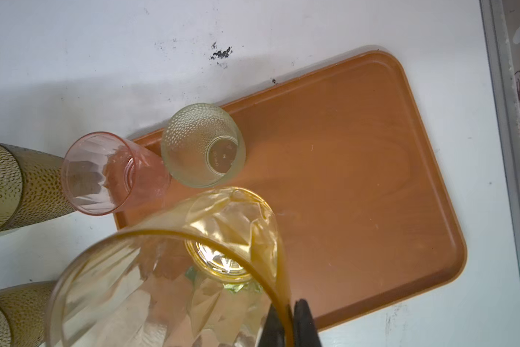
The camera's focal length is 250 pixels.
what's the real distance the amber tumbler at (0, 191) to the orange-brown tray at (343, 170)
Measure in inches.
~12.9 inches.

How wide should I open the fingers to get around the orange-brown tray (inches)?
~7.7 inches.

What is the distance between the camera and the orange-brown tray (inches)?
~11.8 inches.

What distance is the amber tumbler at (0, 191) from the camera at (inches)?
~8.4 inches.

